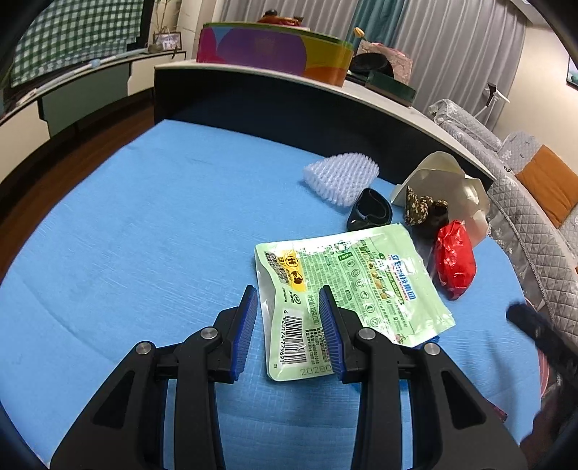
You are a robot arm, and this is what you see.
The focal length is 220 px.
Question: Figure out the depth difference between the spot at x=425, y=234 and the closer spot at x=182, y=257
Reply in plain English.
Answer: Along the optical axis, the spot at x=425, y=234 is offset behind the spot at x=182, y=257 by 66 millimetres.

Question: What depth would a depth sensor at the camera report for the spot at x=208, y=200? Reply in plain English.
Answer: Measured from the camera, the spot at x=208, y=200 is 191 millimetres away.

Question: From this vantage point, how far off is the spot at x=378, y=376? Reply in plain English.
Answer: The spot at x=378, y=376 sits 55 millimetres from the camera.

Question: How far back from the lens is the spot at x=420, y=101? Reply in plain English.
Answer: The camera is separated from the spot at x=420, y=101 by 1517 millimetres.

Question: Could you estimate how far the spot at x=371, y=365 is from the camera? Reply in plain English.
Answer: The depth of the spot at x=371, y=365 is 61 millimetres.

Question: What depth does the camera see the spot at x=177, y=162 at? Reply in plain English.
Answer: The spot at x=177, y=162 sits 221 millimetres from the camera.

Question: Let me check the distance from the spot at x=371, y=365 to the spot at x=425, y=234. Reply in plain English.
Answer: Between the spot at x=371, y=365 and the spot at x=425, y=234, the distance is 200 millimetres.

